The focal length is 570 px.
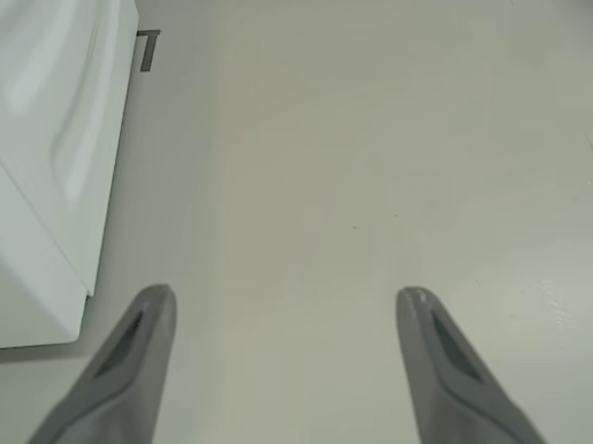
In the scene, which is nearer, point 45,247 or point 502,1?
point 45,247

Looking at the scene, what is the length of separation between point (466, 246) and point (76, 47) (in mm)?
373

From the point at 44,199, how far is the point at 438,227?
323mm

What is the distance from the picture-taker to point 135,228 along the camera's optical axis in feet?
1.728

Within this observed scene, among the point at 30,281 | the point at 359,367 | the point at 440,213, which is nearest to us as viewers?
the point at 30,281

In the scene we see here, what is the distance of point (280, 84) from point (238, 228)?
0.687 ft

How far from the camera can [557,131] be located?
0.574 meters

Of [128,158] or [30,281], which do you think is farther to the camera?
[128,158]

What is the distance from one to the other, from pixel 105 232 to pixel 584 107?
0.490m

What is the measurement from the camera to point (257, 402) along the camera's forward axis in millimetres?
406

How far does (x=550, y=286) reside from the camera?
458 mm

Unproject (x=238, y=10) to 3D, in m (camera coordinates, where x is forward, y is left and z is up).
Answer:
(0.757, 0.075, 0.270)

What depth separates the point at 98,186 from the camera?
0.500 m

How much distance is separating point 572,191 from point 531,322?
0.149 metres

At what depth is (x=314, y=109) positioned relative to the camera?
62.1cm

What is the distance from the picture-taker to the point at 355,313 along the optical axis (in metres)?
0.453

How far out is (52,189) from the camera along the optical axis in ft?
1.310

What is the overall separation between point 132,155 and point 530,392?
0.435 meters

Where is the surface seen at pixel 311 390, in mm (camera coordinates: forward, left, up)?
(410, -12, -126)

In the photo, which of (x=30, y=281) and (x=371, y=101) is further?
(x=371, y=101)

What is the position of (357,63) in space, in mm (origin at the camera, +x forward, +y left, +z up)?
(667, -68, 177)

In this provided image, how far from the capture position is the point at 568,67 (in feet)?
2.089

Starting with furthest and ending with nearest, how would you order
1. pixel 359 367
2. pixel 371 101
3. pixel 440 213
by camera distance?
pixel 371 101 → pixel 440 213 → pixel 359 367
